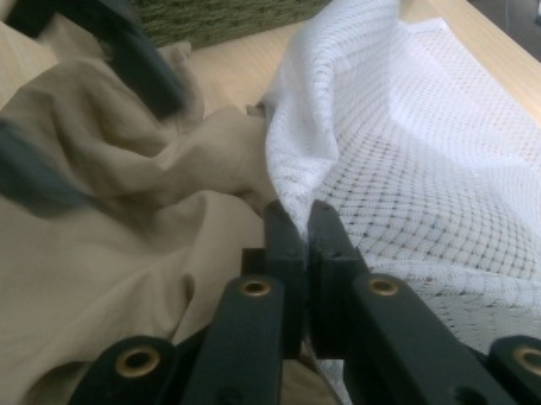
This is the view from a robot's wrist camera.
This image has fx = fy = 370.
point column 480, row 122 z distance from camera: 0.341 m
lens-to-point column 278, row 221 distance: 0.096 m
point column 225, row 102 rearward offset from point column 347, row 336: 0.229 m
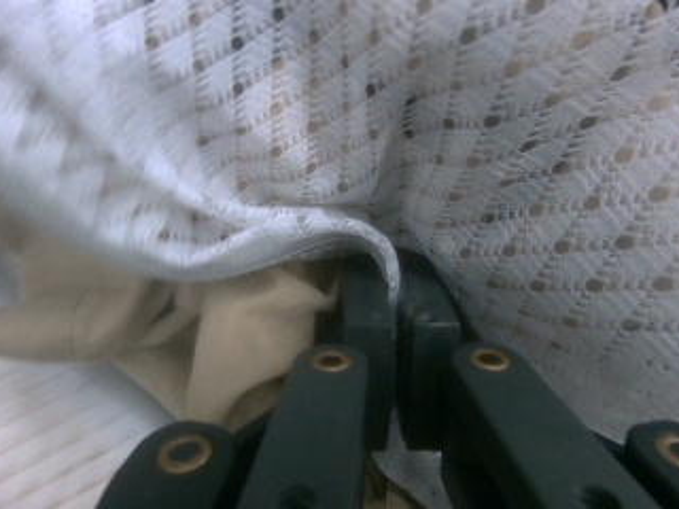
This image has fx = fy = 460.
point column 421, row 344 z distance from camera: 0.077 m
lens-to-point column 444, row 297 distance: 0.085 m
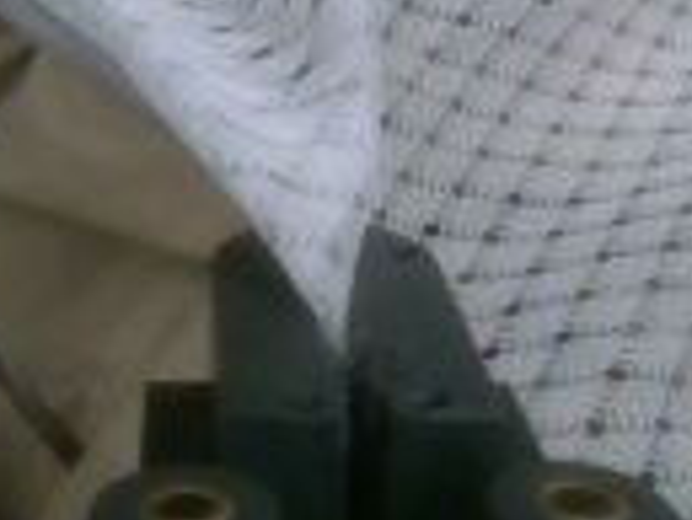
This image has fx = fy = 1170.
point column 410, row 485 z distance from camera: 0.079 m
lens-to-point column 319, row 318 distance: 0.092 m
